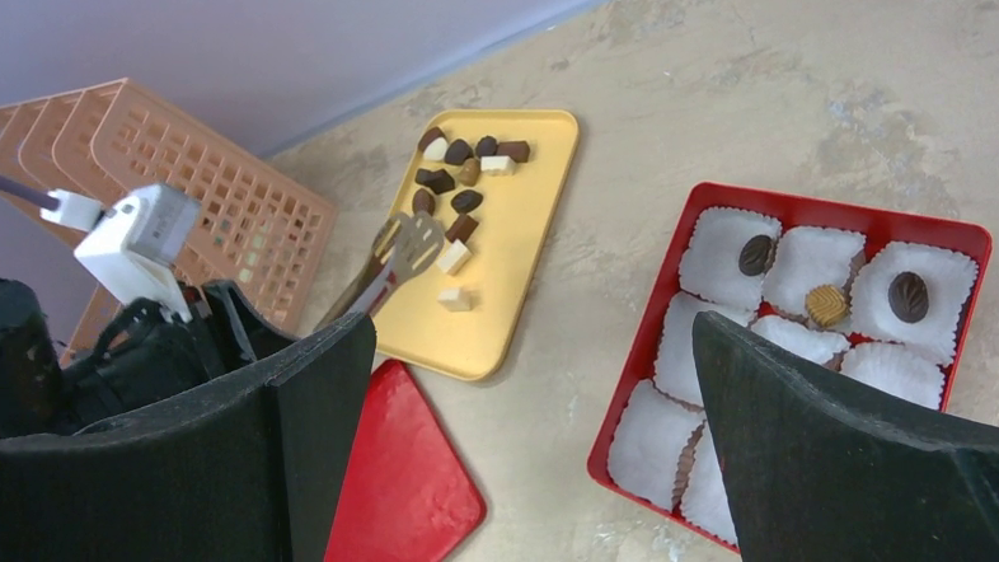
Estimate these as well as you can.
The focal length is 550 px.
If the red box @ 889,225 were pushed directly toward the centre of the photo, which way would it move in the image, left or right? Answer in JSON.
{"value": "left"}
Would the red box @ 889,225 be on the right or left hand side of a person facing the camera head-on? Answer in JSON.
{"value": "left"}
